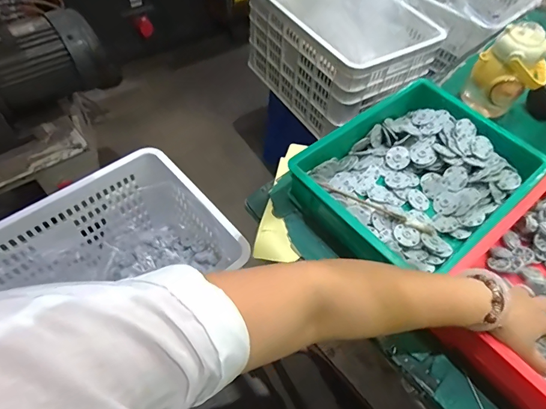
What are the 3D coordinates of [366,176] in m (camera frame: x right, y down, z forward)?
(0.159, -0.048, 0.643)

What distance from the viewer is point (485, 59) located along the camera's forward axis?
69.5cm

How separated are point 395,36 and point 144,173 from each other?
0.78m

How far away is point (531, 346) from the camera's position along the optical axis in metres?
0.42

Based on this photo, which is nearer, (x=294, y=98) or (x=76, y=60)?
(x=76, y=60)

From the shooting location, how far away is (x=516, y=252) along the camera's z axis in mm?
578

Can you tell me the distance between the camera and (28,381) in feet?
0.55

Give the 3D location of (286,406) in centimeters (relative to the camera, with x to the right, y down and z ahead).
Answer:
(4.3, 61.3, 115.5)

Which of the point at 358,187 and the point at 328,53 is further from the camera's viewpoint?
the point at 328,53

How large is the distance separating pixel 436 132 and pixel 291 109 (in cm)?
68.3

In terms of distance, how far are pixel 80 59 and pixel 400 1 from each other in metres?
0.95

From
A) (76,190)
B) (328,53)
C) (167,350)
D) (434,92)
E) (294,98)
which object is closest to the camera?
(167,350)

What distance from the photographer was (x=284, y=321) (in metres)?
0.31

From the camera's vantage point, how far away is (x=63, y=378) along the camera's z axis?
0.18 meters

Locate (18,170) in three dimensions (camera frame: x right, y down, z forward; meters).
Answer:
(-0.694, -0.092, 1.051)

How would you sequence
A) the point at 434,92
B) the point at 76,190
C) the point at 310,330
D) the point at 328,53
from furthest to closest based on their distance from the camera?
the point at 328,53, the point at 76,190, the point at 434,92, the point at 310,330

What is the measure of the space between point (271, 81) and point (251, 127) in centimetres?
59.3

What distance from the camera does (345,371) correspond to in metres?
0.75

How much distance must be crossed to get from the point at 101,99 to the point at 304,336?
6.394 ft

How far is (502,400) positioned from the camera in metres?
0.49

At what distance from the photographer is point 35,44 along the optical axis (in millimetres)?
1026

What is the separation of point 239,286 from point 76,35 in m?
1.04

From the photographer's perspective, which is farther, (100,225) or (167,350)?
(100,225)
